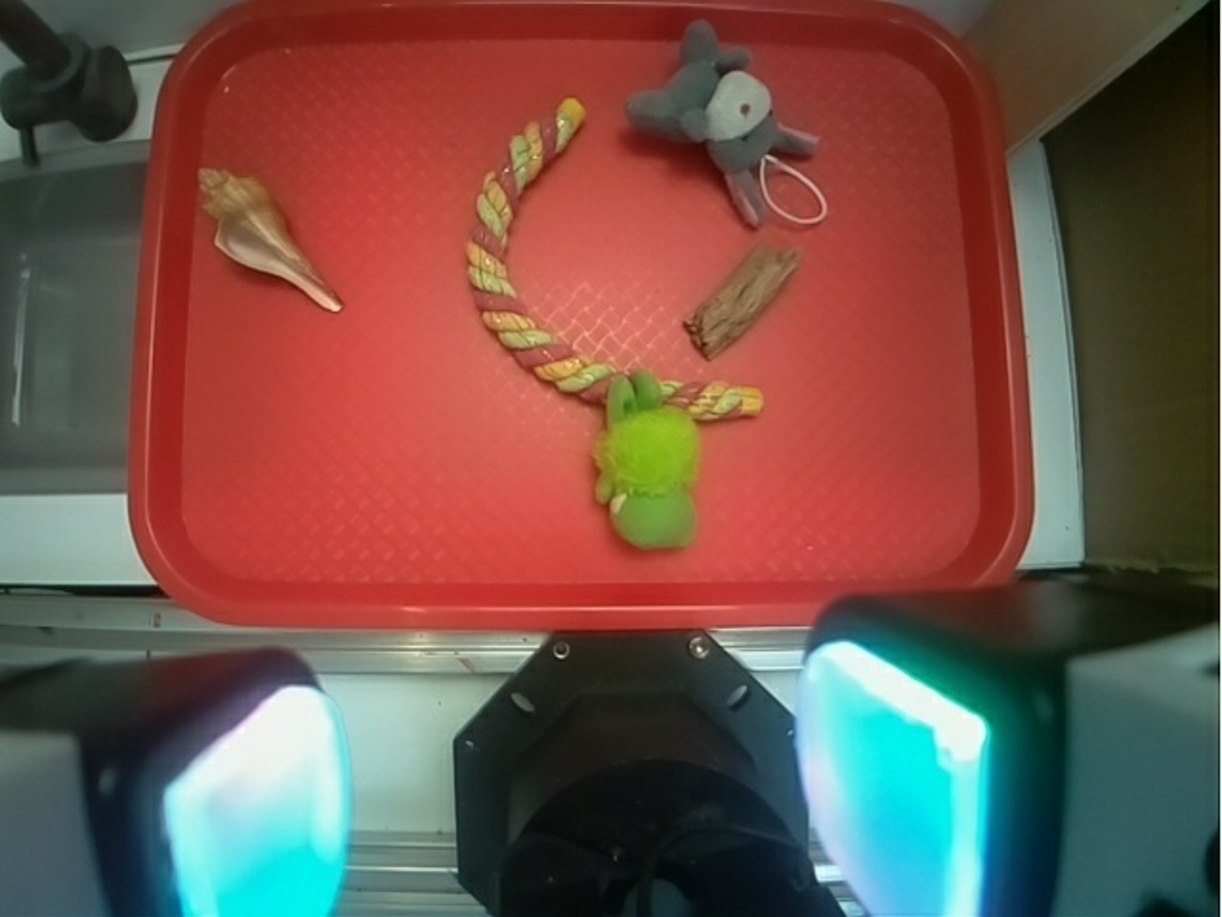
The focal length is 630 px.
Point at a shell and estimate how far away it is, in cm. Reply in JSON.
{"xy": [256, 234], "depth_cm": 26.5}
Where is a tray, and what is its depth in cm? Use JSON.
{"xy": [384, 556], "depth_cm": 27.9}
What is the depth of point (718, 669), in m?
0.264
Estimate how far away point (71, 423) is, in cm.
28.8
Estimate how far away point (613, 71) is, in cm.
29.4
